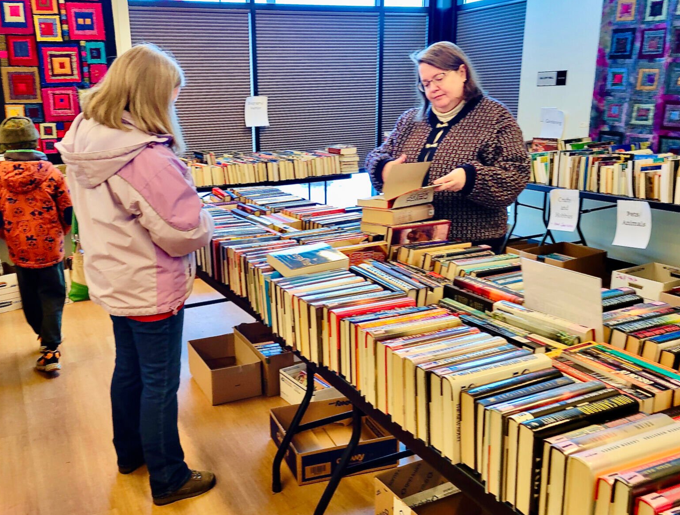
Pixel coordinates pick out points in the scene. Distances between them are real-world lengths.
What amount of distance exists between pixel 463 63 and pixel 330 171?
305 cm

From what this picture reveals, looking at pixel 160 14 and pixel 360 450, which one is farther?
pixel 160 14

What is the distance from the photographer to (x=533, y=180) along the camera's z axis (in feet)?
15.7

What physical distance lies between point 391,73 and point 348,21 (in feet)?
2.45

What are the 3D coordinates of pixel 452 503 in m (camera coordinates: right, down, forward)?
(0.36, 0.79, 1.89)

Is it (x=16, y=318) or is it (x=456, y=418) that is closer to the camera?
(x=456, y=418)

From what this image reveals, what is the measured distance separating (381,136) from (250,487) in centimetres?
480

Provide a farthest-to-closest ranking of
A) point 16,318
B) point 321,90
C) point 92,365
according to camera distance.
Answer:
point 321,90
point 16,318
point 92,365

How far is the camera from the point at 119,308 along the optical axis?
197cm

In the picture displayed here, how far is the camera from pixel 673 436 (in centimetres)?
106

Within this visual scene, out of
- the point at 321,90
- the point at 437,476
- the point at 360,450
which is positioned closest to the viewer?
the point at 437,476

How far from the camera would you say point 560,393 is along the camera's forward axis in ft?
3.95

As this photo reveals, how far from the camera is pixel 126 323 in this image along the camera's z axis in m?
2.10

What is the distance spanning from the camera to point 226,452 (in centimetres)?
265

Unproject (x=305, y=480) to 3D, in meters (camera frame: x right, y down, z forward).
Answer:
(-0.14, 0.91, 2.41)

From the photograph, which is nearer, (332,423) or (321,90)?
(332,423)

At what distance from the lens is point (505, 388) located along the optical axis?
4.01 ft

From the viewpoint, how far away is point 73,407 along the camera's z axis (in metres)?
3.03

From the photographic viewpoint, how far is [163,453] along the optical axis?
7.32 feet

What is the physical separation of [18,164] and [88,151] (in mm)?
1653

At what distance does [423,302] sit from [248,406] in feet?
5.09

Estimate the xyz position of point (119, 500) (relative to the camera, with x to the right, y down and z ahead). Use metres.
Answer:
(-0.88, 0.96, 2.33)

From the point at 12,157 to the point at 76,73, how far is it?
1855 millimetres
